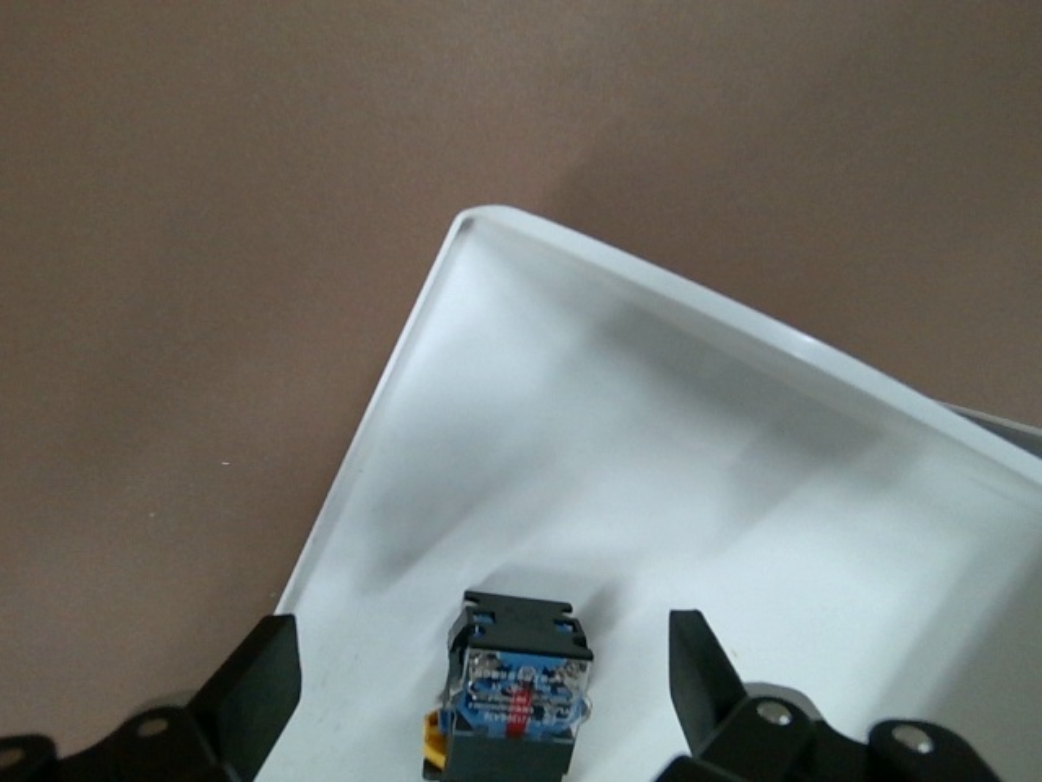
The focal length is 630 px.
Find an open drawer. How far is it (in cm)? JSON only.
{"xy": [733, 491], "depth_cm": 19.1}
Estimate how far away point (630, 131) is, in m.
0.24
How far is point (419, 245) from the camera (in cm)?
23.9
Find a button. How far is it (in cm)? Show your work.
Position in the image: (516, 676)
Opposite edges: (445, 684), (588, 703)
Size in pixels = √((588 − 445)² + (703 − 684)²) = 144 px
Physical size ≈ 3.8 cm
Distance = focal length × physical size ÷ size in pixels = 630 × 3.8 ÷ 144 = 16.6 cm
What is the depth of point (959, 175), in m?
0.26
